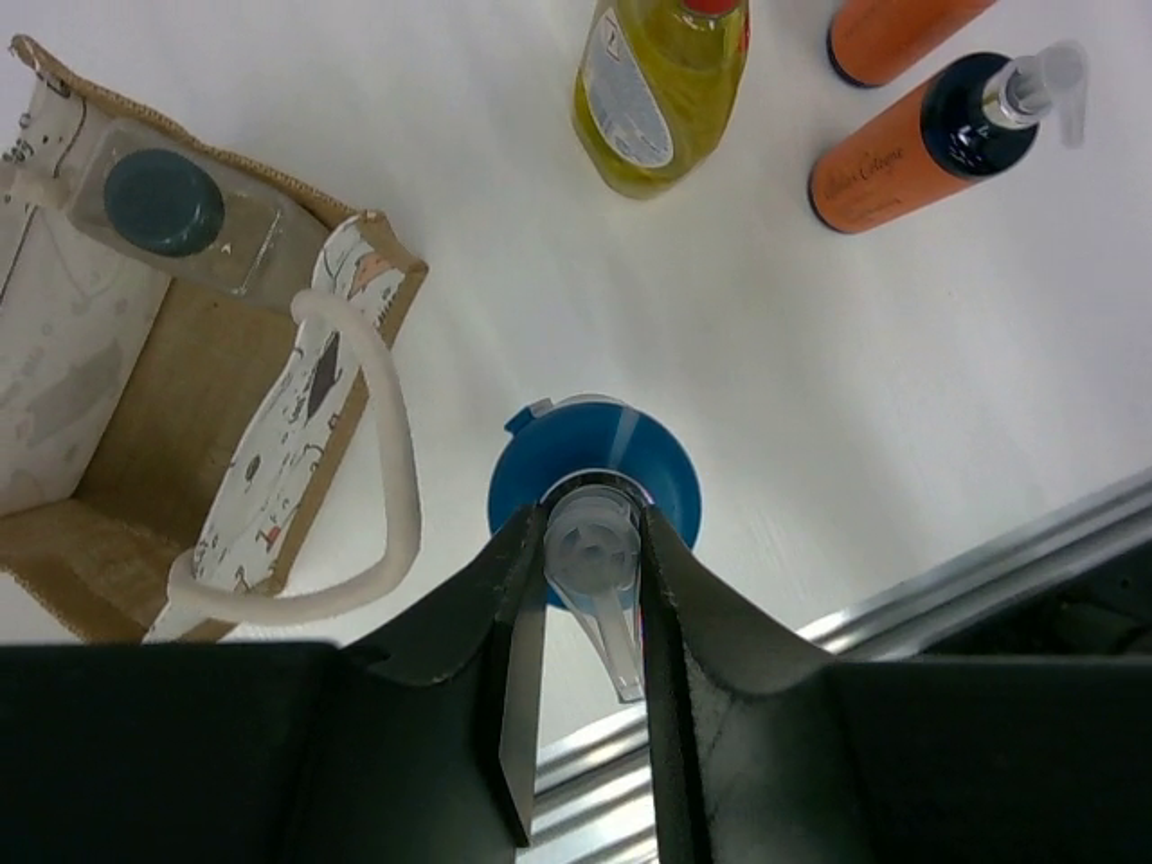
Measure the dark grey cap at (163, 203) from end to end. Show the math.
Physical span ≈ 3.5 cm
Endpoints: (137, 247), (189, 160)
Span in pixels = √((189 - 137)² + (247 - 160)²) = 101 px
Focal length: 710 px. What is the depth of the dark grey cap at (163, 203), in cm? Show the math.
Depth = focal length · physical span / span in pixels = 710 · 3.5 / 101 = 24.6 cm
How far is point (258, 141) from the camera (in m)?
0.408
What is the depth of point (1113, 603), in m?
0.484
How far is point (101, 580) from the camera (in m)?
0.308
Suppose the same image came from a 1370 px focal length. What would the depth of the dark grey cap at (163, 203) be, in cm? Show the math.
Depth = focal length · physical span / span in pixels = 1370 · 3.5 / 101 = 47.5 cm
